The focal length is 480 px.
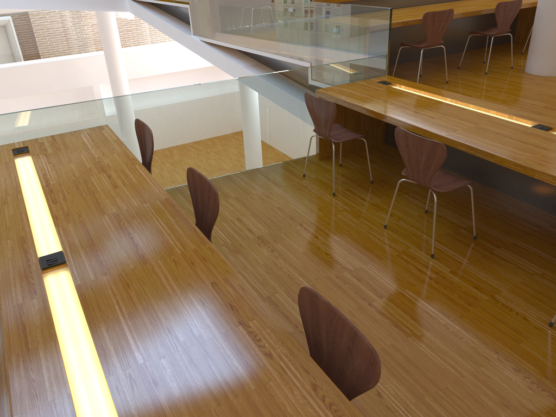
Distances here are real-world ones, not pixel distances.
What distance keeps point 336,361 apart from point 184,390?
45cm

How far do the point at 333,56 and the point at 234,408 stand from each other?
13.5ft

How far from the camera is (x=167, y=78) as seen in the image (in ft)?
48.3

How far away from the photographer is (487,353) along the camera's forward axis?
7.03 ft

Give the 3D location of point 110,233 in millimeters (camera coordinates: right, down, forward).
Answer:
(-703, 106, 2022)

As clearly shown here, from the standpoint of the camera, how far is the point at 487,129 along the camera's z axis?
2.91 metres

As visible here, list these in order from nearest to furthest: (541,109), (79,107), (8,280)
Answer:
(8,280) → (79,107) → (541,109)

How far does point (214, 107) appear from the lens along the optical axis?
3.67 metres

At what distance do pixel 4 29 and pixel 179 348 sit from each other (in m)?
13.4

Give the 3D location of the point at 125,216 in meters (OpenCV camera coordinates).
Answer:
(-0.68, 0.04, 2.15)

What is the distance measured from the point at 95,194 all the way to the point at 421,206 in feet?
7.03

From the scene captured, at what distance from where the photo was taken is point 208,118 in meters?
3.69

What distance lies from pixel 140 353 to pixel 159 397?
183 millimetres

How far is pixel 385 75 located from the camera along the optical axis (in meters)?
4.23

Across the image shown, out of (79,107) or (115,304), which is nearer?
(115,304)

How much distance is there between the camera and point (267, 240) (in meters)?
3.06

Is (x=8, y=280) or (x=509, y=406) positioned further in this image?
(x=509, y=406)

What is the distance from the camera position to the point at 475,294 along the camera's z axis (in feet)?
8.19

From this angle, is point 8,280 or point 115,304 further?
point 8,280

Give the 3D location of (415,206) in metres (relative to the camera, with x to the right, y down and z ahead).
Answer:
(0.96, -0.02, 3.36)

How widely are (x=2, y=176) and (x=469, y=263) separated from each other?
2.64 meters

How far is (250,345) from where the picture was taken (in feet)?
4.64

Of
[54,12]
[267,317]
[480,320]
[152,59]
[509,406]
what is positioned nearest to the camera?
[267,317]
